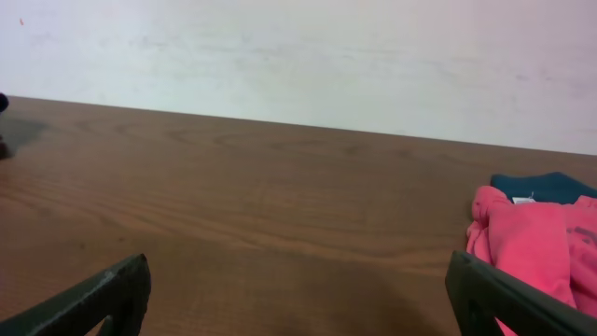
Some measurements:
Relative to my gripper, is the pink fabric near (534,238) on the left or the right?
right
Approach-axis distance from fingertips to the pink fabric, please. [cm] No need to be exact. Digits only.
15
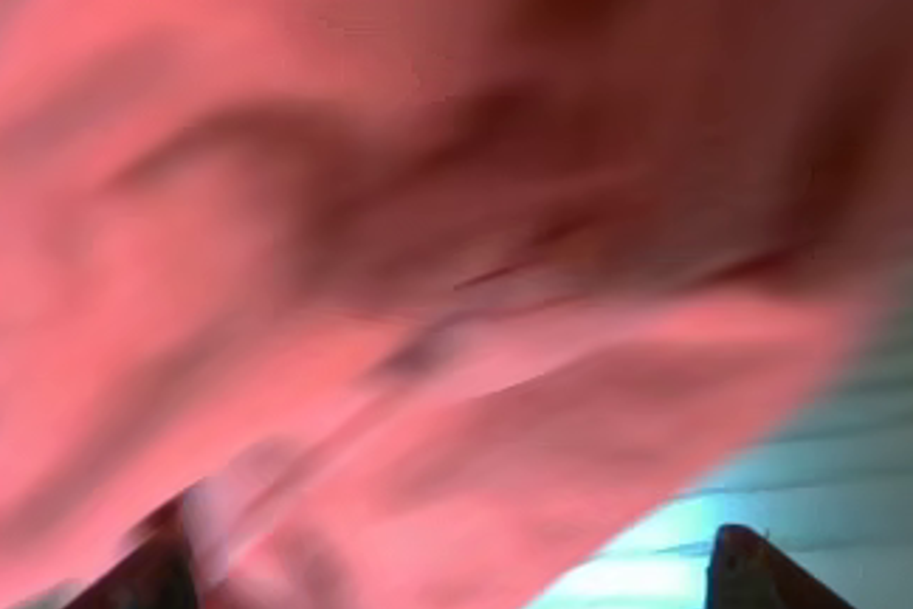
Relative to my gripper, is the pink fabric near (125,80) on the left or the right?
left
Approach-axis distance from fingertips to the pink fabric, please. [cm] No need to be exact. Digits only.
9
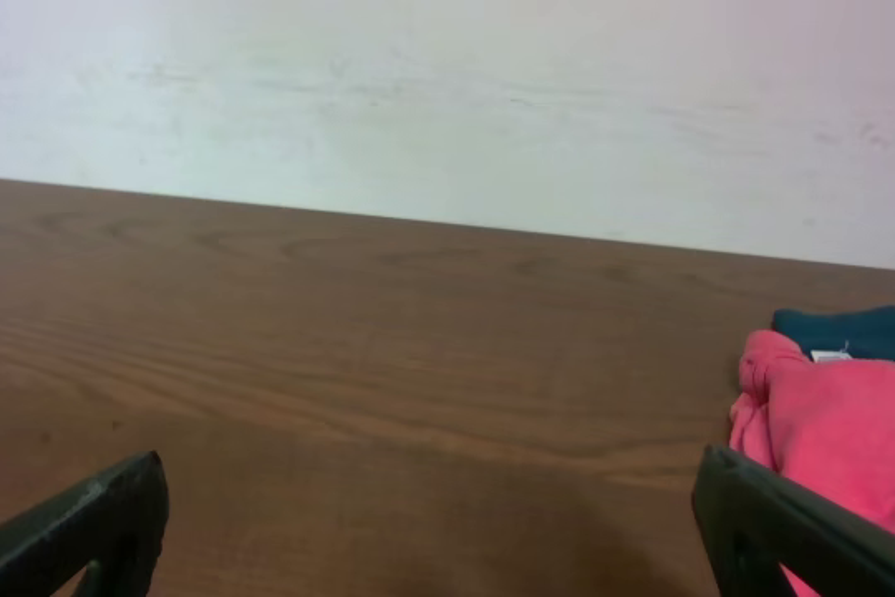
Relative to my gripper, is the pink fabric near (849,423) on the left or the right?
right
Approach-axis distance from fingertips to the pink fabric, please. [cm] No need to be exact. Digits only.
15
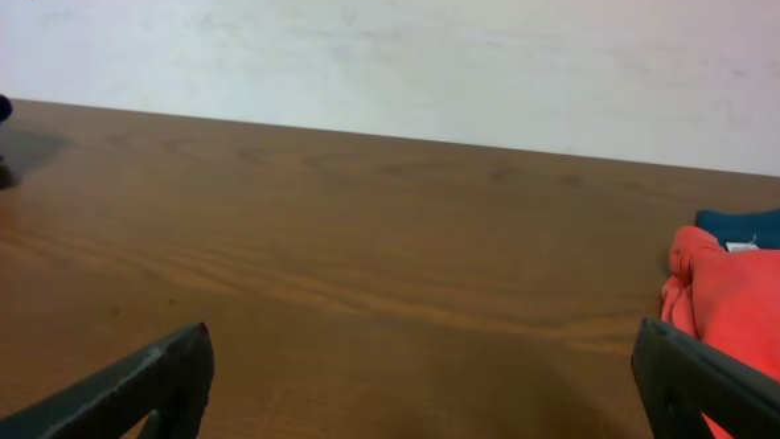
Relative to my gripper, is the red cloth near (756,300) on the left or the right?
right
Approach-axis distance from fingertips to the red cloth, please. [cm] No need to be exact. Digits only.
15
